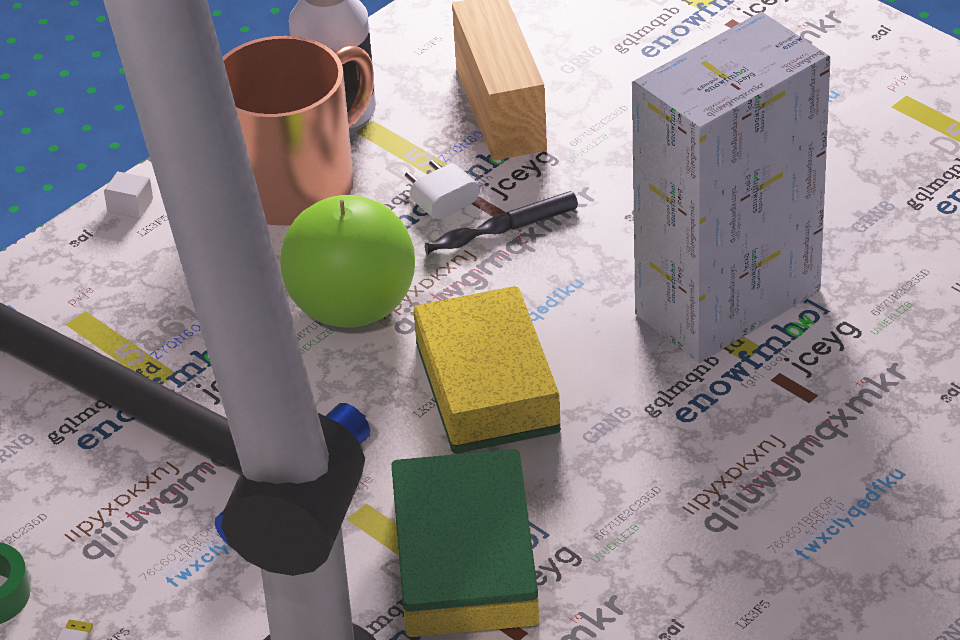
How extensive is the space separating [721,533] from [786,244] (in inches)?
7.83

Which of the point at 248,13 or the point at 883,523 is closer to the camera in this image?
the point at 883,523

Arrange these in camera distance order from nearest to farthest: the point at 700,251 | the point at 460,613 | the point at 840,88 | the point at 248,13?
1. the point at 460,613
2. the point at 700,251
3. the point at 840,88
4. the point at 248,13

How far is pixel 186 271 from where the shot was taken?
1.365m

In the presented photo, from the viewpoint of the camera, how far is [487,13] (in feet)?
6.405

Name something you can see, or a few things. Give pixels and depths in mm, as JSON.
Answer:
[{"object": "block", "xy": [499, 77], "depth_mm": 1900}]

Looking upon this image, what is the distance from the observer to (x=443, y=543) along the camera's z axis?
1.634m

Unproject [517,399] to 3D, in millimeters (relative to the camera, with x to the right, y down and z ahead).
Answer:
(22, 46, 1711)

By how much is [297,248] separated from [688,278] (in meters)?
0.237

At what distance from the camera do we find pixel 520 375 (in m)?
1.726

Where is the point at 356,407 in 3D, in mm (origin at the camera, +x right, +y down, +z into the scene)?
(-74, 52, 1758)

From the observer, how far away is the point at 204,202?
1.328 m

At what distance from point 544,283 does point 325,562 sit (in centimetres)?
39.4

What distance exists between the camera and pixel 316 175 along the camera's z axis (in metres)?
1.866

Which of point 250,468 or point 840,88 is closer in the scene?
point 250,468

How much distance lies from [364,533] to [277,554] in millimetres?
221

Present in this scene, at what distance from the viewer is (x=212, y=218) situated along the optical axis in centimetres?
133.4

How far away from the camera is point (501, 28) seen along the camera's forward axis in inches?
76.34
